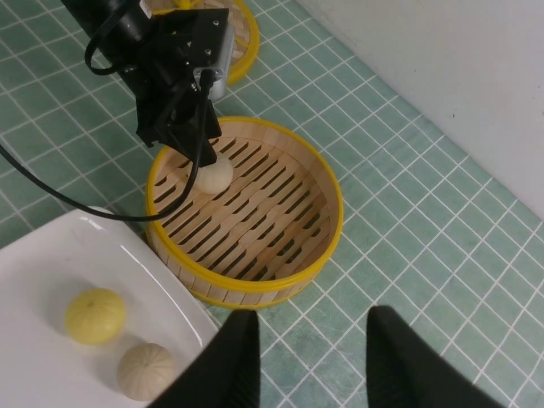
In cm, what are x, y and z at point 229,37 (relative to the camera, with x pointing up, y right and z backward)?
(14.9, -3.7, -46.5)

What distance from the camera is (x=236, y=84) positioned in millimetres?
743

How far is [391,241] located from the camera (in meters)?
0.67

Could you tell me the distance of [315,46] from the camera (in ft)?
2.71

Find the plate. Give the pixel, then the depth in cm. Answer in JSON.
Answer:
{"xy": [3, 294], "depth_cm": 51.8}

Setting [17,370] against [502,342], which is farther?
[502,342]

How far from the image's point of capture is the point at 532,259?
2.320 feet

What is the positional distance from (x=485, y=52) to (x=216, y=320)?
1.615 feet

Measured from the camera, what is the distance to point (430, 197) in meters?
0.72

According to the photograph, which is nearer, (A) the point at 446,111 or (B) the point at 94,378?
(B) the point at 94,378

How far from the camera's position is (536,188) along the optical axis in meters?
0.73

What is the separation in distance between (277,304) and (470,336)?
0.803 feet

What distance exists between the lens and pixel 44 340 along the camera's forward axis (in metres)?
0.51

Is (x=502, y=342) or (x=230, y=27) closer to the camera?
(x=230, y=27)

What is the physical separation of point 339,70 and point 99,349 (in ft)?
1.77

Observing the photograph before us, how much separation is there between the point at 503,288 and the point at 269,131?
37.1cm

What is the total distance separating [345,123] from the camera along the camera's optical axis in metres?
0.76

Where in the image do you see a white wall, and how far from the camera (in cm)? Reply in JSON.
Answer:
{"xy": [484, 85], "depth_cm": 70.8}

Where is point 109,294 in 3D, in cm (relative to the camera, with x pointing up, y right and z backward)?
(-8.9, -15.8, -50.8)
